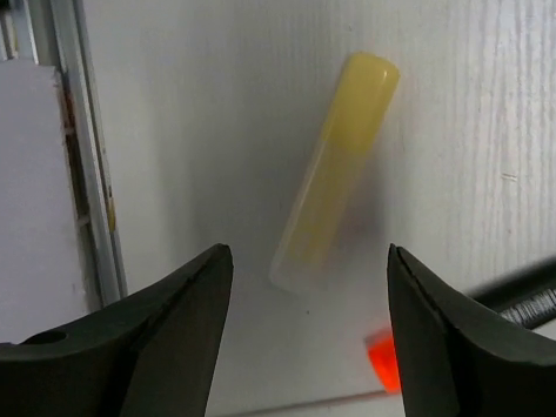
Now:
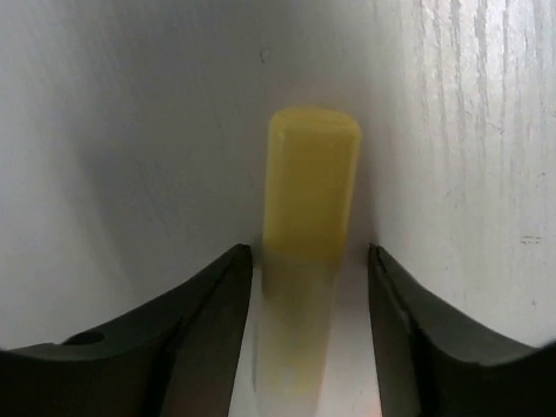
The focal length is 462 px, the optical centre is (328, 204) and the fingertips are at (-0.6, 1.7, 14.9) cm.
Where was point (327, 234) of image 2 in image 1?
[362, 142]
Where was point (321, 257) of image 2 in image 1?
[354, 157]
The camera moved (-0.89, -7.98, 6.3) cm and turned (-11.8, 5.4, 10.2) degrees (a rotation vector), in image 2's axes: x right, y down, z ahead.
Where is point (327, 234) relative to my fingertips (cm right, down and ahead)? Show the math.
Match in image 1: (362, 142)
Lens distortion: small
With the camera's turn undone = (362, 142) rotated by (11.8, -5.4, -10.2) degrees = (298, 40)
Parallax in y = 40 - 234 = -194 px
Pixels from centre = 40 - 204 = -164 px
Depth = (focal length * move down - pixels from centre * move ahead) / parallax = (462 * (-7.98) - (-164) * 6.3) / (-194) = (-3686.76 - (-1033.2)) / (-194) = -2653.56 / (-194) = 13.7 cm
Right of the camera = (x - centre x) * depth / focal length = (327 - 328) * 13.7 / 462 = 0.0 cm
Down from the camera = (y - centre y) * depth / focal length = (234 - 204) * 13.7 / 462 = 0.9 cm
Offset = (right, down, depth) - fingertips = (0.0, 0.9, 13.7) - (-0.6, 1.7, 14.9) = (0.6, -0.8, -1.2) cm
If I closed now, would that point be between the fingertips? maybe
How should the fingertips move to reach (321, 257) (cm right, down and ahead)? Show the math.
Match in image 1: (354, 157)
Lens distortion: small
With the camera's turn undone = (354, 157) rotated by (11.8, -5.4, -10.2) degrees = (293, 58)
Parallax in y = 58 - 257 = -199 px
Pixels from centre = 58 - 204 = -146 px
Depth = (focal length * move down - pixels from centre * move ahead) / parallax = (462 * (-7.98) - (-146) * 6.3) / (-199) = (-3686.76 - (-919.8)) / (-199) = -2766.96 / (-199) = 13.9 cm
Right of the camera = (x - centre x) * depth / focal length = (321 - 328) * 13.9 / 462 = -0.2 cm
Down from the camera = (y - centre y) * depth / focal length = (257 - 204) * 13.9 / 462 = 1.6 cm
Offset = (right, down, depth) - fingertips = (-0.2, 1.6, 13.9) - (-0.6, 1.7, 14.9) = (0.4, -0.1, -1.0) cm
If I closed now, would that point be between the fingertips? yes
